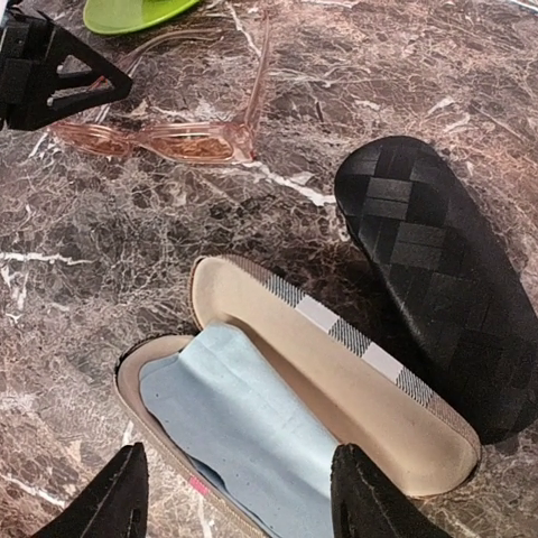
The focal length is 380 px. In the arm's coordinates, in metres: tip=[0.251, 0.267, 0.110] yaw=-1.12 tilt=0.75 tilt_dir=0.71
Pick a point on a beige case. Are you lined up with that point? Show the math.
Beige case: pixel (372, 402)
Spot straight below the gripper: (282, 425)
Error right in the image ~ 0.041 m
Error up in the image ~ 0.011 m
Image right, in the arm's axes = (cos(yaw), sin(yaw)) = (cos(-1.12), sin(-1.12)) = (0.436, -0.900)
Image up, in the arm's axes = (-sin(yaw), cos(yaw)) = (0.900, 0.436)
Move = error right * image right + error up * image up = 0.041 * (0.436, -0.900) + 0.011 * (0.900, 0.436) = (0.028, -0.032) m
Target = tip + move = (0.251, 0.267) + (0.028, -0.032) = (0.279, 0.235) m
Length of the move = sqrt(0.028**2 + (-0.032)**2) = 0.043 m
Lined up (within 0.02 m)? 0.043 >= 0.02, so no
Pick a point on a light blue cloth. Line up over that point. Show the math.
Light blue cloth: pixel (220, 400)
Spot straight below the gripper: (282, 425)
Error right in the image ~ -0.031 m
Error up in the image ~ 0.012 m
Image right, in the arm's axes = (cos(yaw), sin(yaw)) = (cos(-1.12), sin(-1.12)) = (0.436, -0.900)
Image up, in the arm's axes = (-sin(yaw), cos(yaw)) = (0.900, 0.436)
Move = error right * image right + error up * image up = -0.031 * (0.436, -0.900) + 0.012 * (0.900, 0.436) = (-0.003, 0.033) m
Target = tip + move = (0.251, 0.267) + (-0.003, 0.033) = (0.248, 0.300) m
Length of the move = sqrt((-0.003)**2 + 0.033**2) = 0.033 m
Lined up before the move (within 0.02 m)? 0.033 >= 0.02, so no
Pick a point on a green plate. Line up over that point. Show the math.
Green plate: pixel (108, 17)
Spot straight below the gripper: (282, 425)
Error right in the image ~ -0.152 m
Error up in the image ~ 0.342 m
Image right, in the arm's axes = (cos(yaw), sin(yaw)) = (cos(-1.12), sin(-1.12)) = (0.436, -0.900)
Image up, in the arm's axes = (-sin(yaw), cos(yaw)) = (0.900, 0.436)
Move = error right * image right + error up * image up = -0.152 * (0.436, -0.900) + 0.342 * (0.900, 0.436) = (0.242, 0.286) m
Target = tip + move = (0.251, 0.267) + (0.242, 0.286) = (0.493, 0.553) m
Length of the move = sqrt(0.242**2 + 0.286**2) = 0.375 m
Lined up before the move (within 0.02 m)? 0.375 >= 0.02, so no
